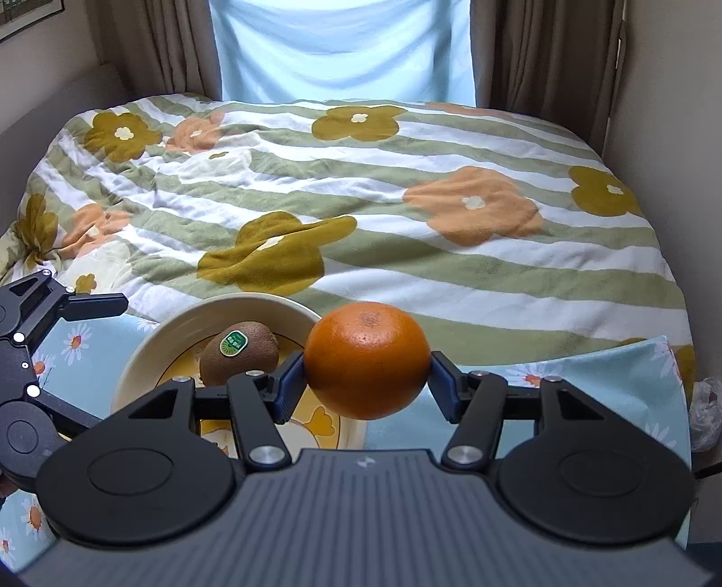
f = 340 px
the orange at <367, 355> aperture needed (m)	0.049
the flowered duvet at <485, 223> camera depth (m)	0.607
